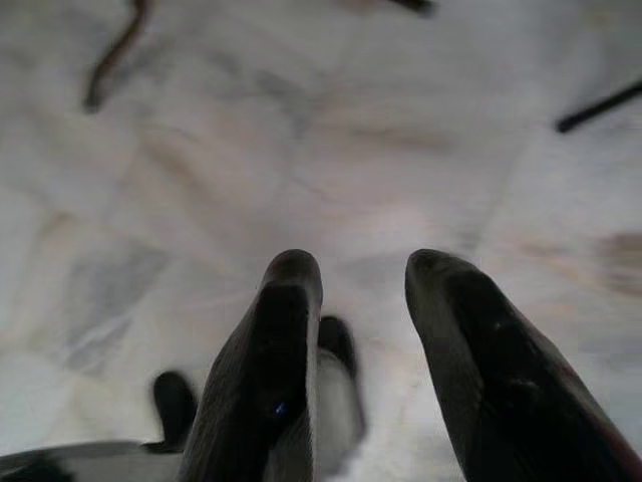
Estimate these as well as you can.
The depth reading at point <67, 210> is 76.8 centimetres.
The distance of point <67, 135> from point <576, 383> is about 93.0 centimetres.
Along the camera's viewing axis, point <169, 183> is 74.4 centimetres out.
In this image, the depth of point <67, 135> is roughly 79.1 centimetres.
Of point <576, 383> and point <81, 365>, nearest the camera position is point <576, 383>.
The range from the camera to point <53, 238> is 76.3 centimetres.
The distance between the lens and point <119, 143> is 77.2 centimetres.
